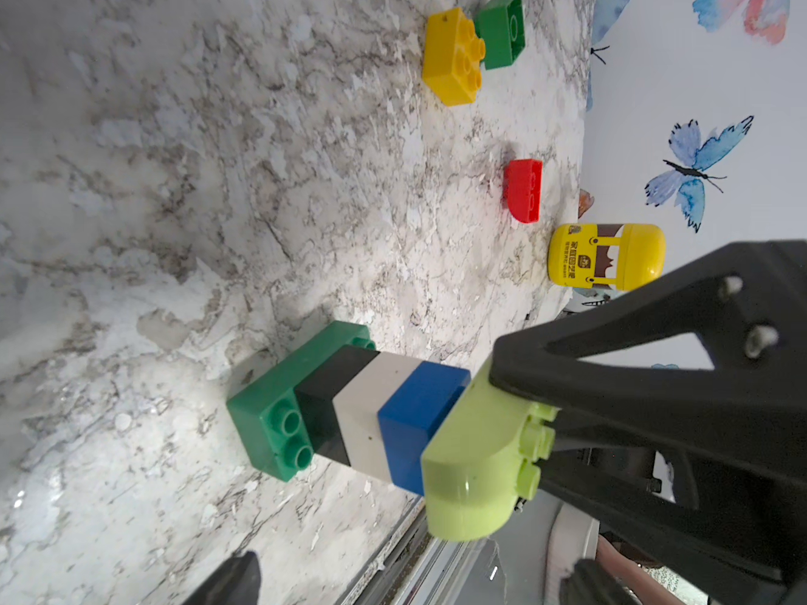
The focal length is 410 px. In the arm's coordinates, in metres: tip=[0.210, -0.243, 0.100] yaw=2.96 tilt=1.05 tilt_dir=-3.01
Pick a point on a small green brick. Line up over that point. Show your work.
Small green brick: pixel (265, 409)
Spot straight below the gripper: (186, 473)
Gap right in the picture ~ 0.018 m
Gap up in the picture ~ 0.019 m
Picture right, in the arm's axes = (cos(yaw), sin(yaw)) = (cos(2.96), sin(2.96)) = (-0.984, 0.181)
Picture up, in the arm's axes = (-sin(yaw), cos(yaw)) = (-0.181, -0.984)
Move = gap right * picture right + gap up * picture up = 0.018 * (-0.984, 0.181) + 0.019 * (-0.181, -0.984) = (-0.021, -0.015) m
New position = tip + move = (0.210, -0.243) + (-0.021, -0.015) = (0.189, -0.258) m
Length of the move = sqrt((-0.021)**2 + (-0.015)**2) = 0.026 m
Already lined up (within 0.02 m)? 0.026 >= 0.02, so no
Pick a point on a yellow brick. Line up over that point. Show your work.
Yellow brick: pixel (456, 50)
Spot straight below the gripper: (186, 473)
Gap right in the picture ~ 0.147 m
Gap up in the picture ~ 0.166 m
Picture right, in the arm's axes = (cos(yaw), sin(yaw)) = (cos(2.96), sin(2.96)) = (-0.984, 0.181)
Picture up, in the arm's axes = (-sin(yaw), cos(yaw)) = (-0.181, -0.984)
Move = gap right * picture right + gap up * picture up = 0.147 * (-0.984, 0.181) + 0.166 * (-0.181, -0.984) = (-0.175, -0.137) m
New position = tip + move = (0.210, -0.243) + (-0.175, -0.137) = (0.035, -0.380) m
Length of the move = sqrt((-0.175)**2 + (-0.137)**2) = 0.222 m
Already lined up (within 0.02 m)? 0.222 >= 0.02, so no
